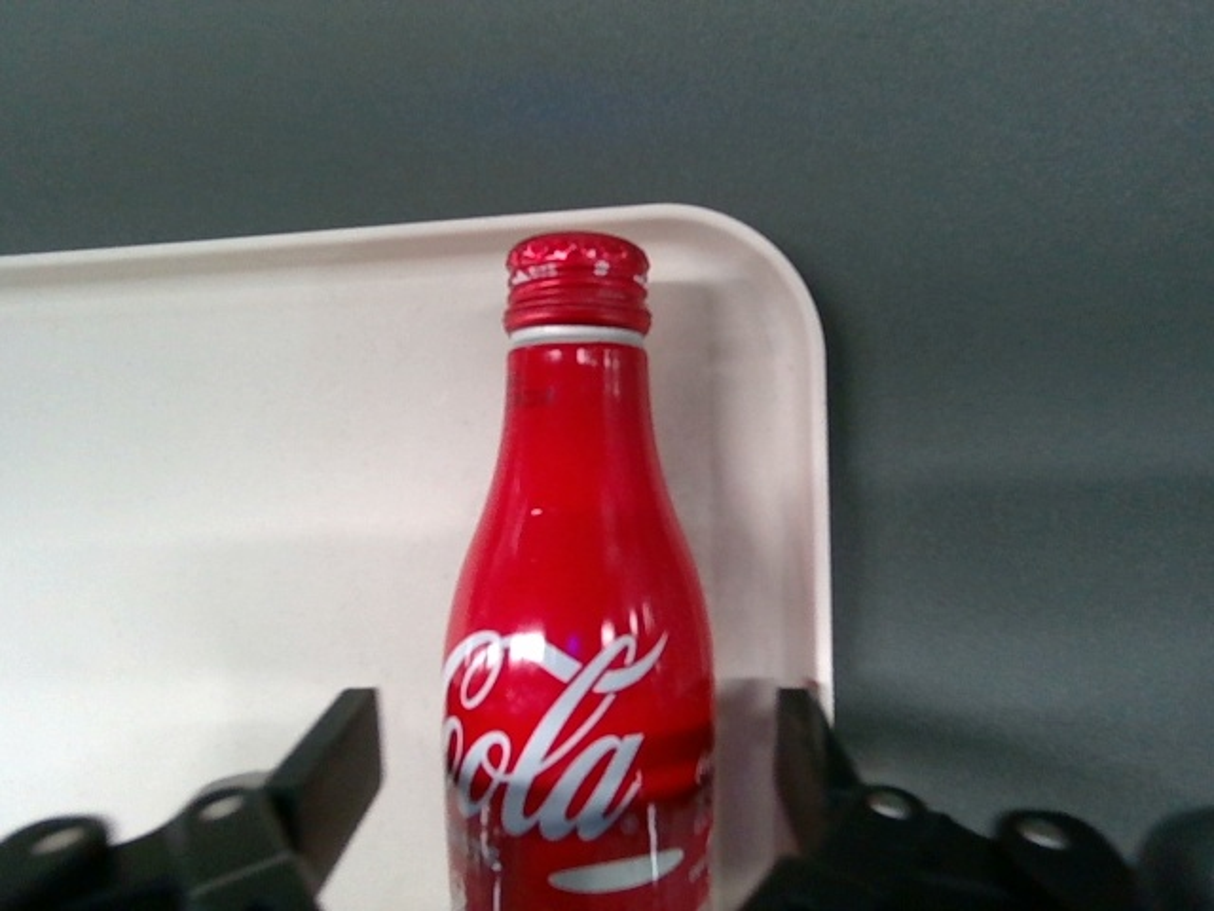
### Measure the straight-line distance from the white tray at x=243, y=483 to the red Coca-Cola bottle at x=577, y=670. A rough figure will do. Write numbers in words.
four inches

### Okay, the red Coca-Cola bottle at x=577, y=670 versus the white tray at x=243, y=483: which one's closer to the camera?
the red Coca-Cola bottle

